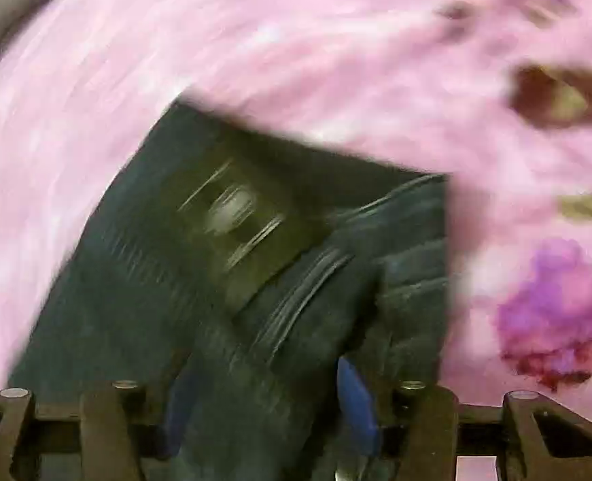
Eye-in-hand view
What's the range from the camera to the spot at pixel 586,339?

16.4 cm

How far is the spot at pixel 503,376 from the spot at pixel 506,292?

3.3 cm

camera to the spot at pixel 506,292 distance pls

18.5 cm

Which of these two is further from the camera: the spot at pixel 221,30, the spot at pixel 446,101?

The spot at pixel 221,30

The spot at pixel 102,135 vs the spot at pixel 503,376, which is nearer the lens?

The spot at pixel 503,376

